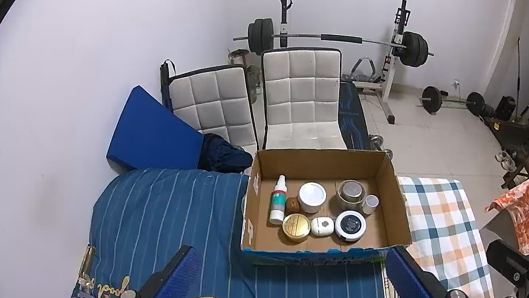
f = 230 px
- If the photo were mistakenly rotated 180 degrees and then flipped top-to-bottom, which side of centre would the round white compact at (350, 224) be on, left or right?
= left
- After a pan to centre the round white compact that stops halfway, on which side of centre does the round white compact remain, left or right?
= right
